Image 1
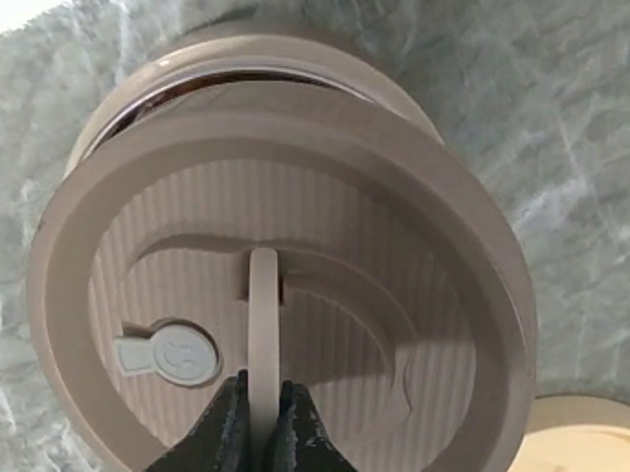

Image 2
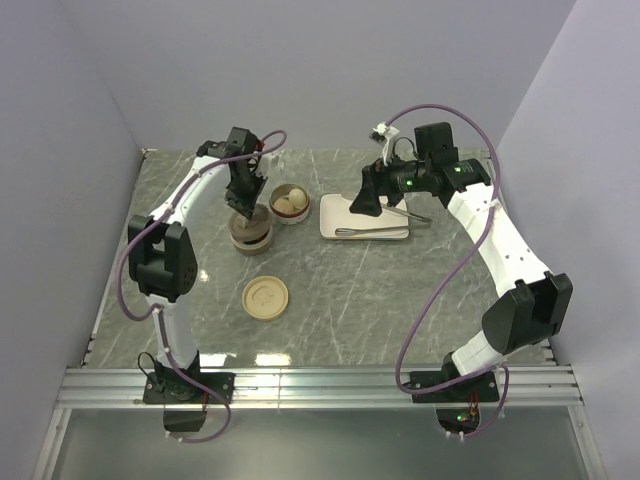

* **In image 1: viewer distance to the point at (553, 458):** 11.5 inches
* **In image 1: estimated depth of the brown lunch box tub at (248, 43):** 6.9 inches
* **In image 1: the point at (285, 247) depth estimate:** 5.7 inches
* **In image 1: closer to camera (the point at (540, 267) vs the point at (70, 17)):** The point at (70, 17)
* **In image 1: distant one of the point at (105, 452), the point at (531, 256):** The point at (531, 256)
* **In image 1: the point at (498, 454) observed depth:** 6.0 inches
